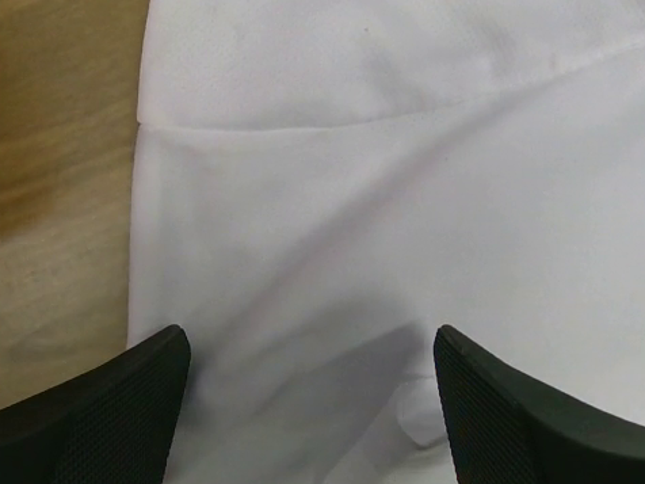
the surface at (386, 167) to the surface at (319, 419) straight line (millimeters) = 77
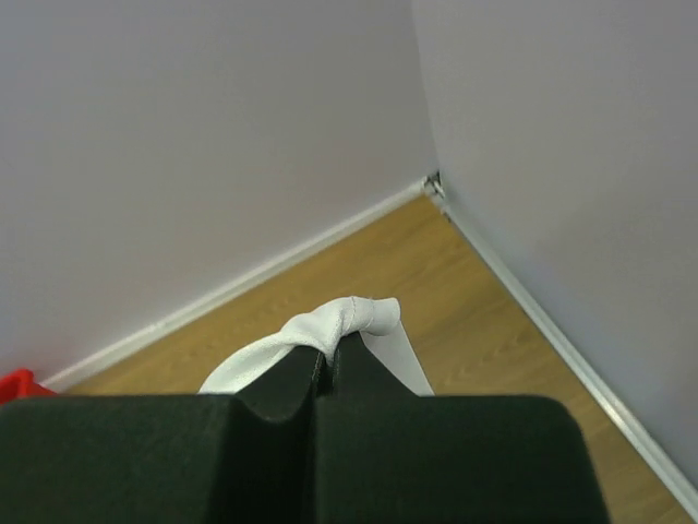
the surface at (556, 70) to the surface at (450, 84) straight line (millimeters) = 200
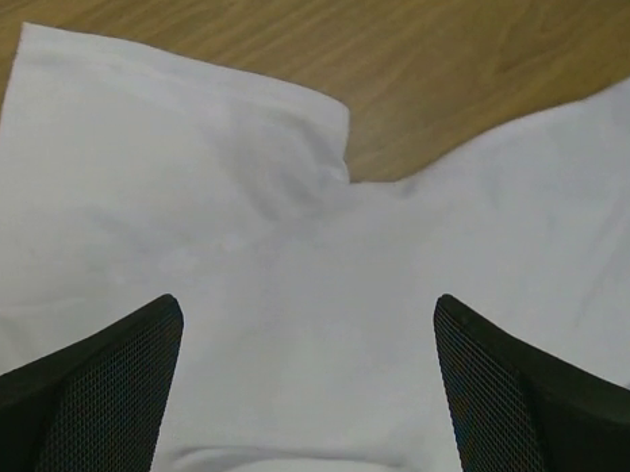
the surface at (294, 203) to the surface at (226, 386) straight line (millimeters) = 101
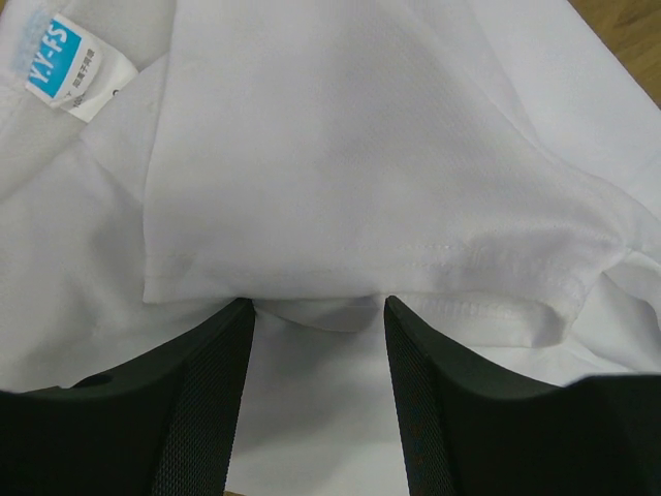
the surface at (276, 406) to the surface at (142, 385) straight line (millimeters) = 96
